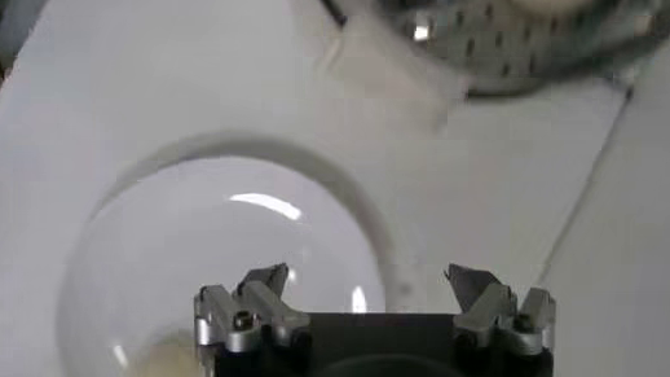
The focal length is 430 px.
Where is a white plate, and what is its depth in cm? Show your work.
Pixel: (221, 217)
Opposite edges: (59, 318), (347, 212)
Size in the image = sqrt((347 - 59)^2 + (318 - 212)^2) = 307 px
Actual size: about 30.0 cm
Depth = focal length * actual size / size in the image = 430 * 30.0 / 307 = 42.0 cm
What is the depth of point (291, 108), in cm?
45.1
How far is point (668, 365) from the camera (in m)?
0.338
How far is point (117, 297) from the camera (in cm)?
42.3
